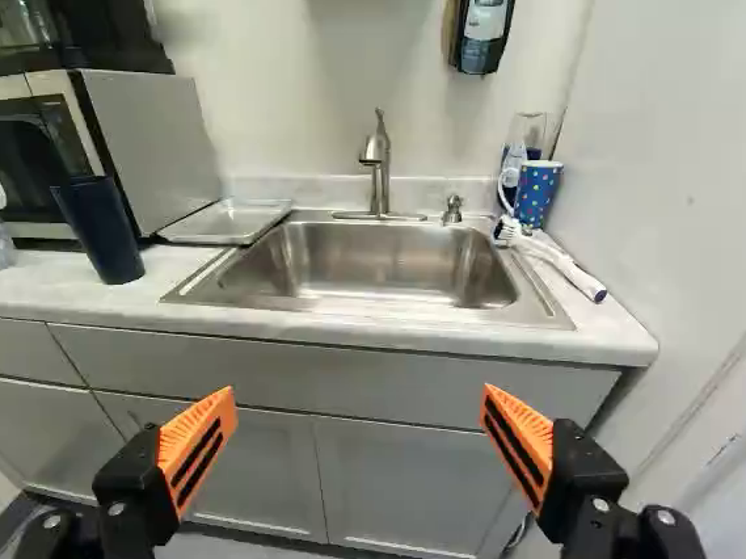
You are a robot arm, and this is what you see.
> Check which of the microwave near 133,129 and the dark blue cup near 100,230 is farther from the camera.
The microwave.
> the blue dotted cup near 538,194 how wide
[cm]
Approximately 8.0 cm.
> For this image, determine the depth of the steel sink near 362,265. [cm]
Approximately 88.6 cm.
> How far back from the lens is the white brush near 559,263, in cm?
Approximately 57.2 cm.
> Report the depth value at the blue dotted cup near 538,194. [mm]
Approximately 717 mm.
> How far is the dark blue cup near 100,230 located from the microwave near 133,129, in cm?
Approximately 26.2 cm.
